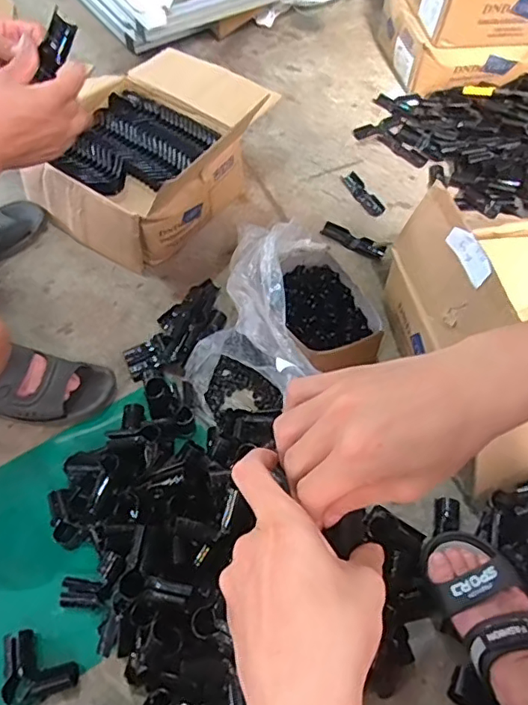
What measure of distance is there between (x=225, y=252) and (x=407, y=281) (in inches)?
14.93

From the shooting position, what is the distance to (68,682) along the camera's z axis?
2.129ft

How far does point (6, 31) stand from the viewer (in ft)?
2.152

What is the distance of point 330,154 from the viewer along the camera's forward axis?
120.6cm

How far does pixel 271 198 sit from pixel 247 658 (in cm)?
98.5

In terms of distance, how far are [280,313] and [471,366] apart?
0.546 meters

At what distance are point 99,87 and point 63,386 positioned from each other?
645 mm

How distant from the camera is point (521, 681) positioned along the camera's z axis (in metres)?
0.596

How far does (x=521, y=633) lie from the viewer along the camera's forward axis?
0.615m

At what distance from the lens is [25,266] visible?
1.051 meters

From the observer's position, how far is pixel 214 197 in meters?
1.038

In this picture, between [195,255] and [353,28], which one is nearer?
[195,255]

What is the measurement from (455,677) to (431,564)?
130 millimetres

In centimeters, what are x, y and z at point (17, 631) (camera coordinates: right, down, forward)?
(-31.2, 35.3, 70.6)

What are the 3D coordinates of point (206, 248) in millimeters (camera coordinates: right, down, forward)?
(-109, -200, 1065)

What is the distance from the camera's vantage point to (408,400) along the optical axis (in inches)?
12.18

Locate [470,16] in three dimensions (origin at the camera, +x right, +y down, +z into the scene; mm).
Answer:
(433, -705, 1171)

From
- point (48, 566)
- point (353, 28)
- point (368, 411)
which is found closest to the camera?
point (368, 411)

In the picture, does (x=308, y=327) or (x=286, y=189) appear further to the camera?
(x=286, y=189)

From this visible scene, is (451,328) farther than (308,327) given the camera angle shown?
No

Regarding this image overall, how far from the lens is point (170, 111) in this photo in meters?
1.118

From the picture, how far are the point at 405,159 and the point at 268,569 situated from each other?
42.95 inches

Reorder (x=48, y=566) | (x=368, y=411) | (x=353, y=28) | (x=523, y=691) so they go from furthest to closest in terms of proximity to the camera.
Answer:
(x=353, y=28) → (x=48, y=566) → (x=523, y=691) → (x=368, y=411)
